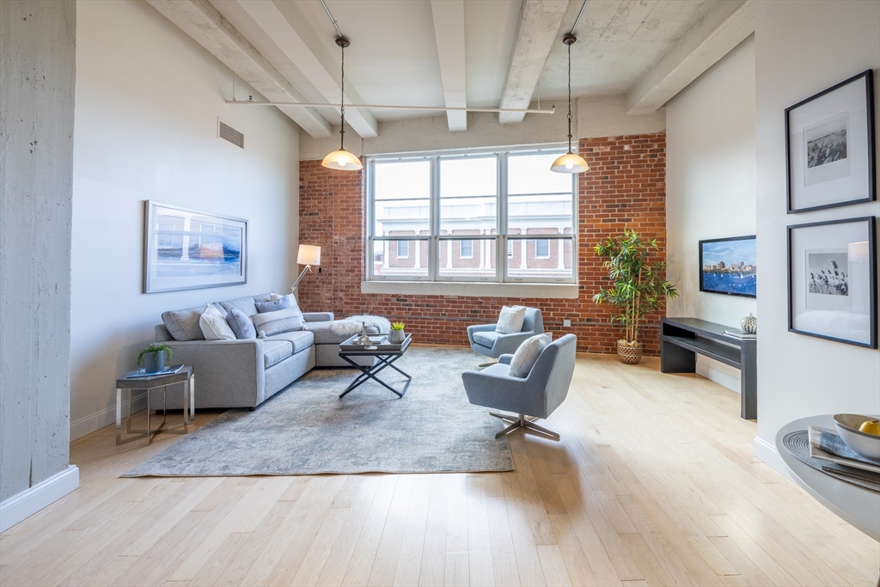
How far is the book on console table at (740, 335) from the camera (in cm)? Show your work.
Endpoints: (723, 331), (756, 338)
Real span ≈ 32.5 cm
Span in the image = √((756 - 723)² + (338 - 331)²) = 34 px
Focal length ≈ 390 px
Depth = focal length · real span / span in the image = 390 · 32.5 / 34 = 372.8 cm
